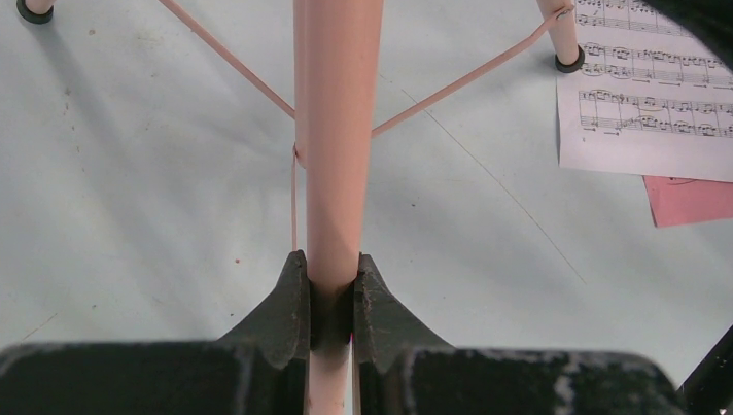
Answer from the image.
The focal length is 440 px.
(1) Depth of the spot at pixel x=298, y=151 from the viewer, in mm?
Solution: 296 mm
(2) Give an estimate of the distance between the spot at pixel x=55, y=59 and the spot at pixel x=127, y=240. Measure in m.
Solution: 0.139 m
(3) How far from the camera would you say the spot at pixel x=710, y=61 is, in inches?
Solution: 14.5 in
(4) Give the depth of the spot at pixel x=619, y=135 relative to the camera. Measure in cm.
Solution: 34.4 cm
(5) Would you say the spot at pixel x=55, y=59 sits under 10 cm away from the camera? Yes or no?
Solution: no
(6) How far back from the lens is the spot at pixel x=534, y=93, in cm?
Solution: 34.1 cm
